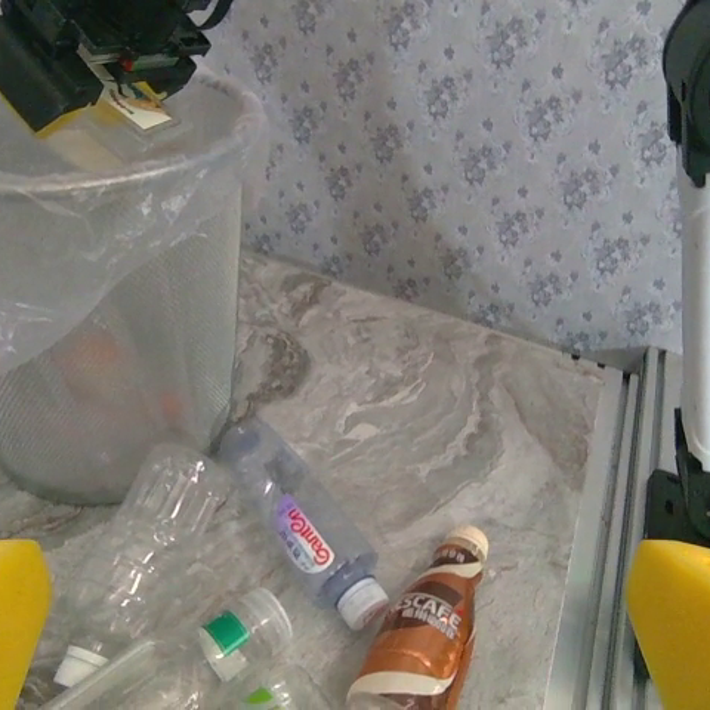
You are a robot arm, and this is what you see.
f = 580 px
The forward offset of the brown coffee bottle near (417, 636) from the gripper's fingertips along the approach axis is 16.8 cm.
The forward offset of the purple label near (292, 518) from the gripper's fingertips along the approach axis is 24.7 cm.
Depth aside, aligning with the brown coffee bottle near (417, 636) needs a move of 5.0 cm to the right and 22.5 cm down.
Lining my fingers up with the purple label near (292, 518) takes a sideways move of 2.9 cm to the left.
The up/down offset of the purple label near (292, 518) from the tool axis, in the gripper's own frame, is 20.5 cm down.
